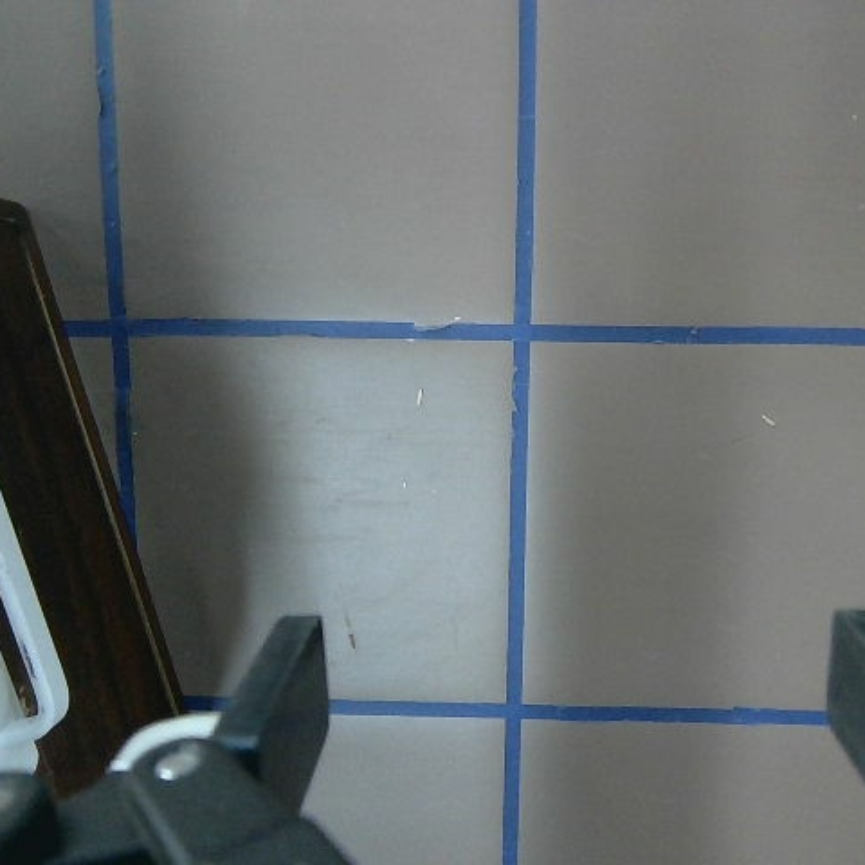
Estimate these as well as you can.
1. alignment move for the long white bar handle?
Left: 22.9 cm / down: 12.9 cm
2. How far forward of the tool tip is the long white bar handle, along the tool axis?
16.5 cm
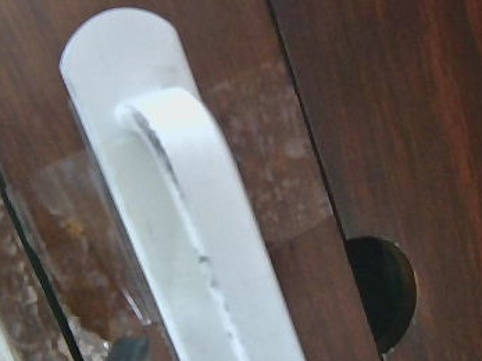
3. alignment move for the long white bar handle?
Left: 3.4 cm / up: 5.1 cm
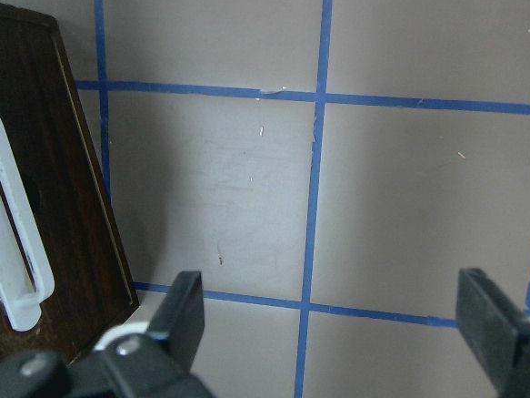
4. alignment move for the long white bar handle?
Left: 23.5 cm / down: 9.4 cm
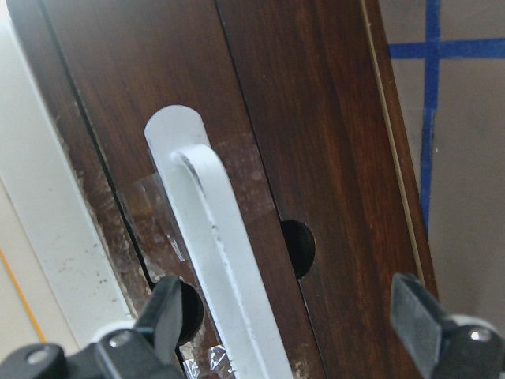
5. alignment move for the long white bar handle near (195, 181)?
Left: 4.0 cm / up: 4.0 cm
